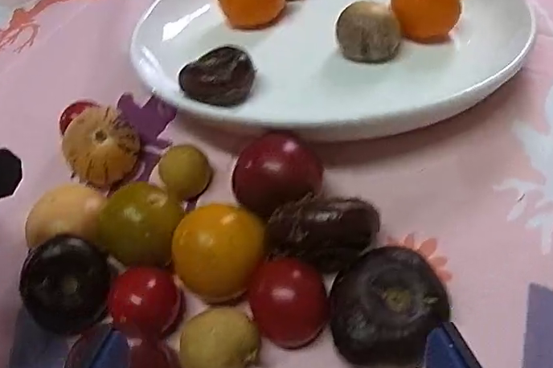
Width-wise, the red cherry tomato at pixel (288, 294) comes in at 1.1in.
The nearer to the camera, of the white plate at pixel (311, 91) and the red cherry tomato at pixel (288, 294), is the red cherry tomato.
